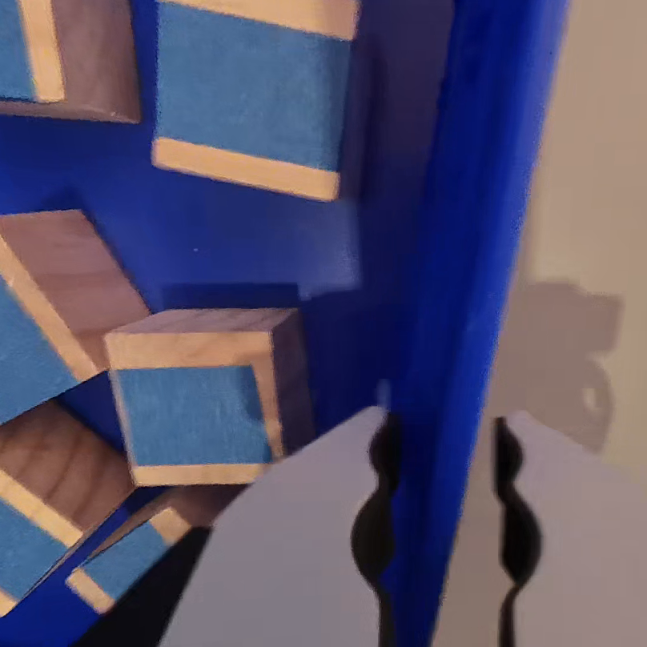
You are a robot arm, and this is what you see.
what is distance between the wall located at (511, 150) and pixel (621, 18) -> Straight-line distance, the wall located at (511, 150) to pixel (621, 18): 11.4 centimeters.
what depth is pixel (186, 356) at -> Seen from the camera, pixel (186, 356) lies at a depth of 16.3 centimeters.
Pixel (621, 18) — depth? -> The camera is separated from pixel (621, 18) by 17.1 centimeters.
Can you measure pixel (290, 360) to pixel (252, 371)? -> Straight-line distance, pixel (290, 360) to pixel (252, 371): 1.7 centimeters.
